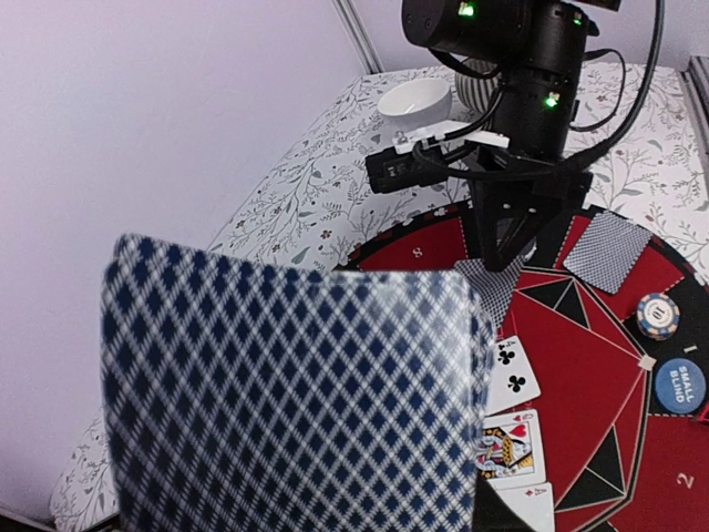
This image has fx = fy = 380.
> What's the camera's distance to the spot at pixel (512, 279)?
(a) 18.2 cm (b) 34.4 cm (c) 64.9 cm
(b) 34.4 cm
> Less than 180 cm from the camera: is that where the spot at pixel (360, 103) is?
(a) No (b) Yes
(b) Yes
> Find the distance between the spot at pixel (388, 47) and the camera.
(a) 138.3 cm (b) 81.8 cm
(b) 81.8 cm
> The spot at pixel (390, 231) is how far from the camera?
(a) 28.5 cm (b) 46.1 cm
(b) 46.1 cm
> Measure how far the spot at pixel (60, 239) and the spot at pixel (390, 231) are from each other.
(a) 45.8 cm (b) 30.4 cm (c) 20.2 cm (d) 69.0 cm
(a) 45.8 cm
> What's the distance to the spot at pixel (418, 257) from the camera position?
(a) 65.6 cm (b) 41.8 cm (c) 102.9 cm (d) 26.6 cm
(b) 41.8 cm
